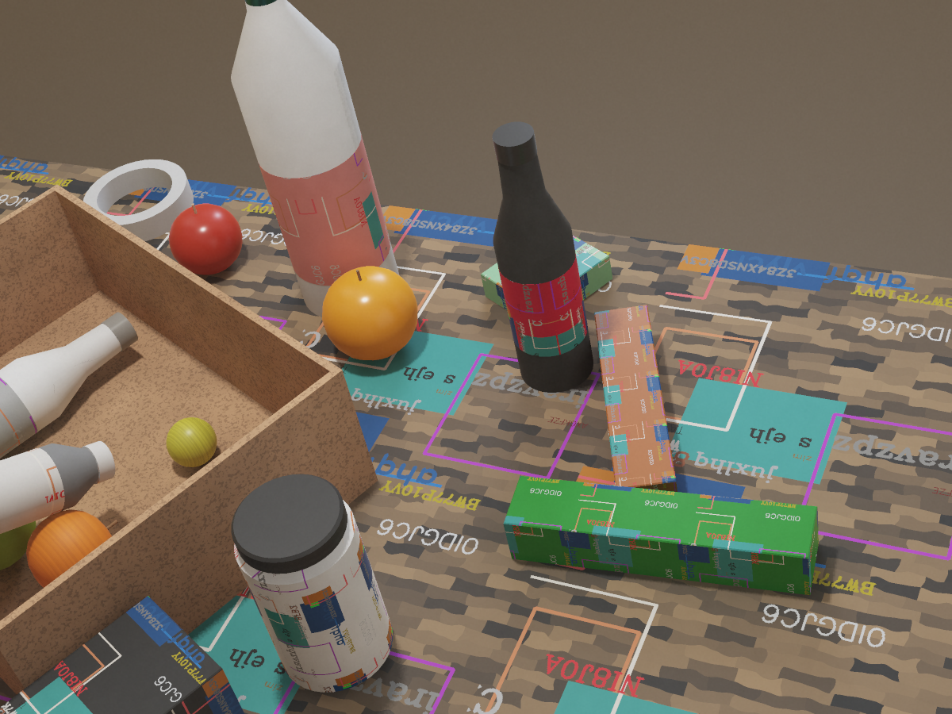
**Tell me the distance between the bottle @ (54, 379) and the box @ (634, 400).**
About 0.48 metres.

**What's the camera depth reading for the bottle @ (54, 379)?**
About 1.25 metres.

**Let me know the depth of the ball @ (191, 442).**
About 1.18 metres.

